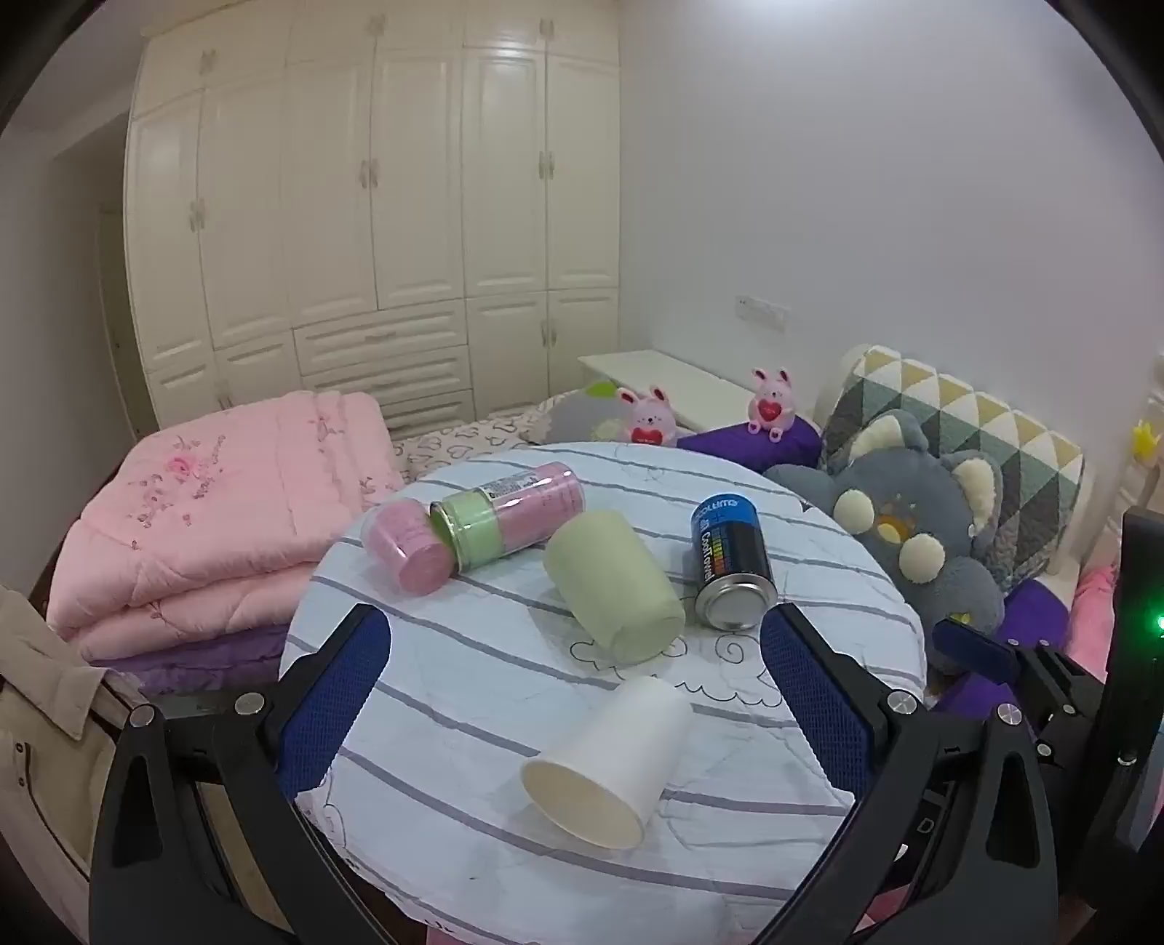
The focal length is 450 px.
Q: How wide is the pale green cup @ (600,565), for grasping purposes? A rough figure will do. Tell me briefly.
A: That'd be about 69 millimeters.
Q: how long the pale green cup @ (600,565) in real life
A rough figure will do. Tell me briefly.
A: That's around 119 millimeters.
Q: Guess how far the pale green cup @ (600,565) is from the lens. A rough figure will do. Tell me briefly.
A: The pale green cup @ (600,565) sits about 310 millimeters away.
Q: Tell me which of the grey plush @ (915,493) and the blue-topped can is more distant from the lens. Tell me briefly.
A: I'd go with the grey plush.
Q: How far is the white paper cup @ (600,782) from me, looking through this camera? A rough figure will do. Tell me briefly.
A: Somewhere near 162 millimeters.
